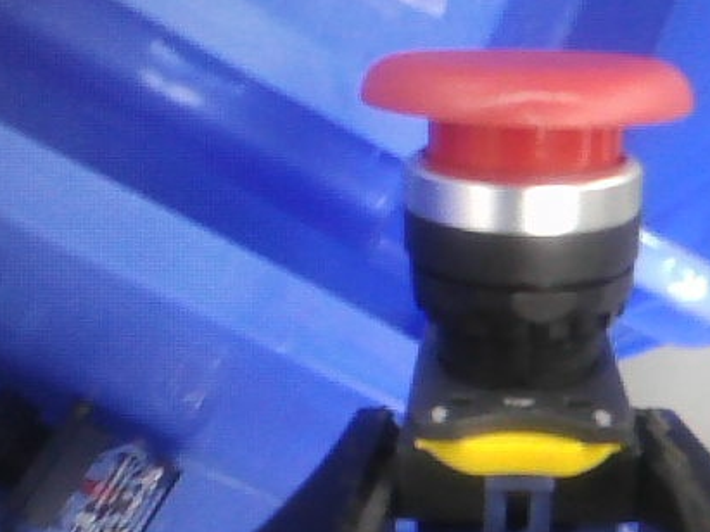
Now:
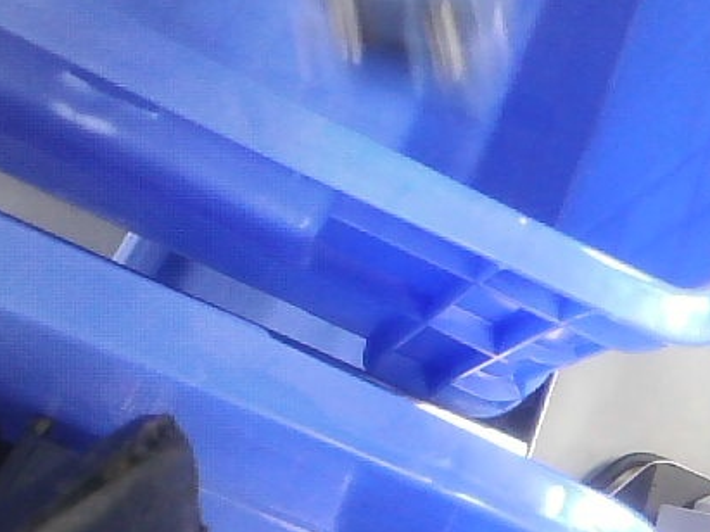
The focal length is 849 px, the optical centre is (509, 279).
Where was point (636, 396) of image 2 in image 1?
hidden
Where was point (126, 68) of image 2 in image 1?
[222, 37]
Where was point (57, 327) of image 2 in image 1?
[156, 285]
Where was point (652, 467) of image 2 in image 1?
hidden
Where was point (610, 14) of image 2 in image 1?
[640, 28]
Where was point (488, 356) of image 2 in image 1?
hidden
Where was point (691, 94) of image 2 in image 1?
out of view
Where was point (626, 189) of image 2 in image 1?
[663, 194]
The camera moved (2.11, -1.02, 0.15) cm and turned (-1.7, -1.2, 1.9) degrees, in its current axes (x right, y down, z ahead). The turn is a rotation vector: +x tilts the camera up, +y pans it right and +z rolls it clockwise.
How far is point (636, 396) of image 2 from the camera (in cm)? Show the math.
In image 1: hidden, so can't triangulate
Depth by eye ≈ 115.2 cm
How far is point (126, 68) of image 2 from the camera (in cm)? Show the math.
In image 1: (222, 37)
Lens distortion: small
Corrected for the turn = (222, 37) rotated by (1.7, 1.2, -1.9) degrees = (231, 21)
Shift in x = 231 - 126 = 105 px
Pixels from centre = 231 - 509 = -278 px
Depth = (focal length * move right - pixels from centre * move ahead) / shift = (849 * 2.11 - (-278) * 0.15) / 105 = (1791.39 - (-41.7)) / 105 = 1833.09 / 105 = 17.5 cm
